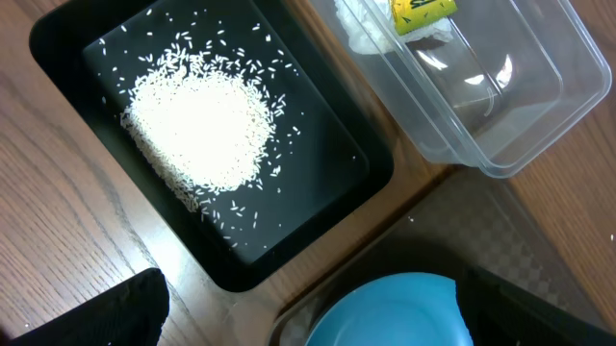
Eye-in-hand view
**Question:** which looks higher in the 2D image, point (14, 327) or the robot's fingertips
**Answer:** the robot's fingertips

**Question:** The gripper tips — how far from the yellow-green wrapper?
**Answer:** 0.272 m

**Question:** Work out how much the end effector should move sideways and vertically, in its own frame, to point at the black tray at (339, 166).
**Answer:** 0.029 m right, 0.058 m down

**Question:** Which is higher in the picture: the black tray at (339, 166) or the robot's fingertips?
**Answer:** the black tray at (339, 166)

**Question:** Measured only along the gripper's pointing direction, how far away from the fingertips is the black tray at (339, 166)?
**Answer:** 0.210 m

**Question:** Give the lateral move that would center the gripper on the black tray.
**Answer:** 0.029 m right

